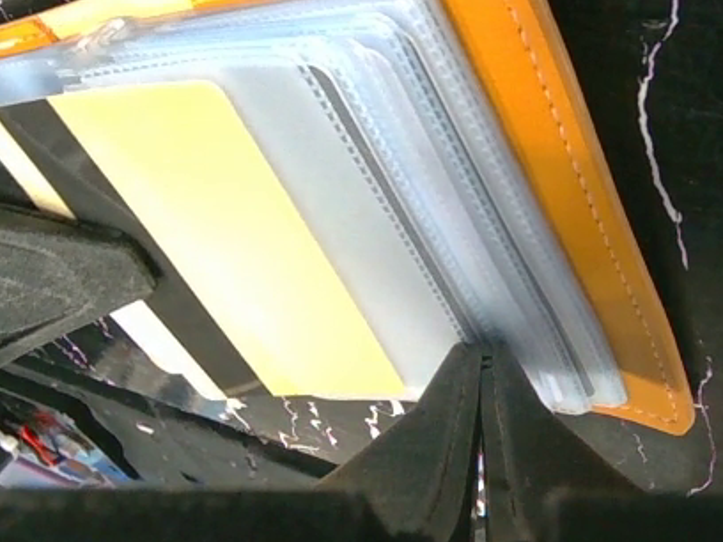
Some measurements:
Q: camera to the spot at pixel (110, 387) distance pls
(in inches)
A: 14.0 inches
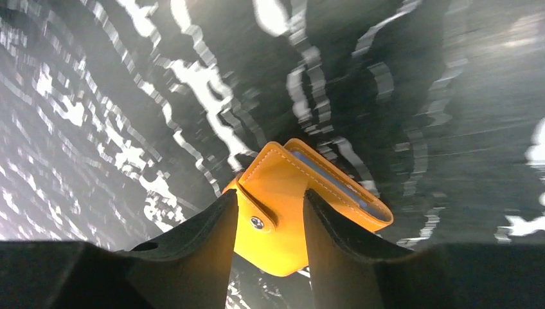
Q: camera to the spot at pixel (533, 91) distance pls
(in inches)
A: 3.9 inches
